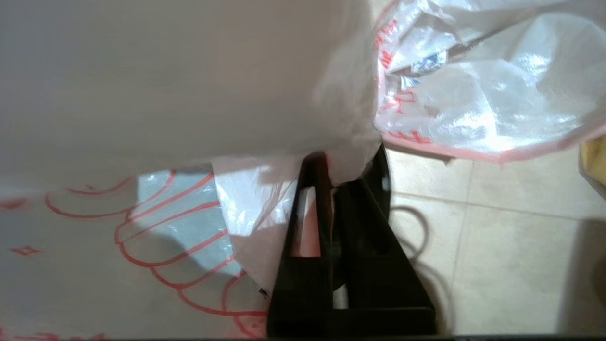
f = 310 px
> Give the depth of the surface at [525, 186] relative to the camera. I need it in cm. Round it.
Roughly 51 cm.
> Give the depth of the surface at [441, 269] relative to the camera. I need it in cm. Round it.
Roughly 55 cm.
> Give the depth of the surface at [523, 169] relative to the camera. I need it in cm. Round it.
Roughly 51 cm.
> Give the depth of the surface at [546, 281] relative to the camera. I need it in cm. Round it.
Roughly 52 cm.
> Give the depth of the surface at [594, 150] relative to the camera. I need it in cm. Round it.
Roughly 46 cm.
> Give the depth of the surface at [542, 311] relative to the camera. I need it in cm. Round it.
Roughly 53 cm.
